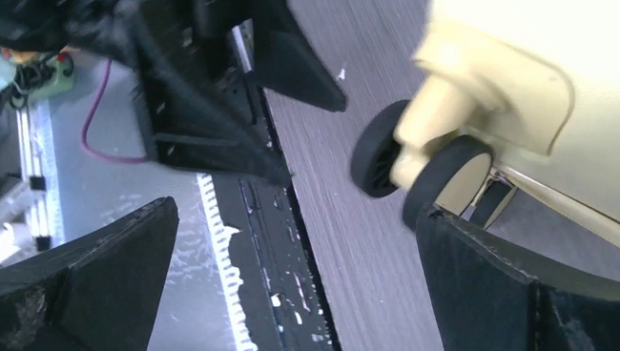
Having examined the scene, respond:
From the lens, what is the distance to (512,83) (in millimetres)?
151

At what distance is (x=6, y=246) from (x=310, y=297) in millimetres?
694

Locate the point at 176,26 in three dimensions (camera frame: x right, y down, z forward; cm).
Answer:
(-6.7, -7.5, 20.2)

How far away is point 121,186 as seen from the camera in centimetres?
63.2

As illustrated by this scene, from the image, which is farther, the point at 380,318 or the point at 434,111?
the point at 380,318

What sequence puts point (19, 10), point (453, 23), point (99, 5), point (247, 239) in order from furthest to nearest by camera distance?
point (247, 239), point (99, 5), point (19, 10), point (453, 23)

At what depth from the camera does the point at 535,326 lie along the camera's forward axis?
0.076m

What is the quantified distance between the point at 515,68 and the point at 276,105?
363mm

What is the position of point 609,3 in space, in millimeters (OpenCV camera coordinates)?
(94, -54, 128)

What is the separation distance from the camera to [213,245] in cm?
52.2

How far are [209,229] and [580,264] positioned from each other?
15.54 inches

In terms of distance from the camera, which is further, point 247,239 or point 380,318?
point 247,239

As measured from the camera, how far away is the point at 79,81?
0.726 m

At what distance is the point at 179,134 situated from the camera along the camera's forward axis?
232 mm

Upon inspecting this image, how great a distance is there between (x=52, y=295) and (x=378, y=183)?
0.161m

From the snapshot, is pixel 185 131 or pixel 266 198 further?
pixel 266 198

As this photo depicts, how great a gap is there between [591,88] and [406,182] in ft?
0.271

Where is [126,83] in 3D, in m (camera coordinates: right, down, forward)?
(-0.296, -0.148, 0.651)

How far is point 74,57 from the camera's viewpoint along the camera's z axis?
0.740m

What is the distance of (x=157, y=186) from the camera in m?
0.587

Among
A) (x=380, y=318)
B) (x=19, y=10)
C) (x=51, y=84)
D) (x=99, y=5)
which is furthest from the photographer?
(x=51, y=84)

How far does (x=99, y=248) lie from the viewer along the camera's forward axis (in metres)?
0.096

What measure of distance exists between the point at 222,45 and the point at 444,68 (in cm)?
16.5
